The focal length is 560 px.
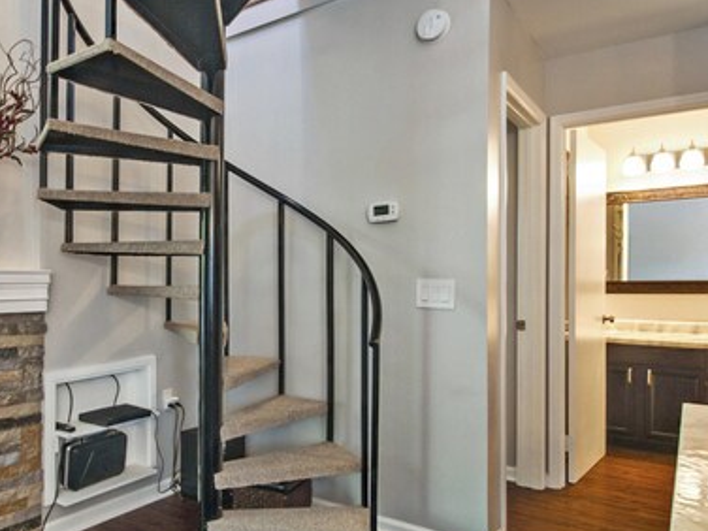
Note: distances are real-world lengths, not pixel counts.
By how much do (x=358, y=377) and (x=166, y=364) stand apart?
1.08 m

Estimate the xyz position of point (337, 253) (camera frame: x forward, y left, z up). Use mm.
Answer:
(2868, 98, 57)

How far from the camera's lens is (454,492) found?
252 cm

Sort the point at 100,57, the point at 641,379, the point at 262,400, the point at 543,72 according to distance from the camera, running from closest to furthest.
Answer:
1. the point at 100,57
2. the point at 262,400
3. the point at 543,72
4. the point at 641,379

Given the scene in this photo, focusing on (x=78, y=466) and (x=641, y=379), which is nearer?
(x=78, y=466)

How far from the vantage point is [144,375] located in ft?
9.35

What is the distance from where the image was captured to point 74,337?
2472mm

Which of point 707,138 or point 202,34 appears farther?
point 707,138

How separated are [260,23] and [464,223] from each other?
165 cm

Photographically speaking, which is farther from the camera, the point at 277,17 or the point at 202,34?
the point at 277,17

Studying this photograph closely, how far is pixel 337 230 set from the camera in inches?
113

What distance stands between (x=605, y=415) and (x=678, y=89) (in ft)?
7.17

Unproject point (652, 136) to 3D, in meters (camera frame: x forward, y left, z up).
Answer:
(4.72, -2.18, 0.95)

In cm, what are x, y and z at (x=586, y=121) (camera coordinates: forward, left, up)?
(342, -124, 78)

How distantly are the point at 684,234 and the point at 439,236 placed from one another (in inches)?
112

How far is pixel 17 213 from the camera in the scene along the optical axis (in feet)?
7.46

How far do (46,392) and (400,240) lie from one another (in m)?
1.78

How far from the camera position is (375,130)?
2.81 metres

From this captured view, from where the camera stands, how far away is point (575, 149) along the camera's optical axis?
11.9ft

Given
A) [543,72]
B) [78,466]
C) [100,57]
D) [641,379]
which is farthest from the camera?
[641,379]

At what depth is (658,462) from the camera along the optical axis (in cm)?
402

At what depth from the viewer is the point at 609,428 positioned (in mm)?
4359

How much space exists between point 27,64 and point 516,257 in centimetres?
279
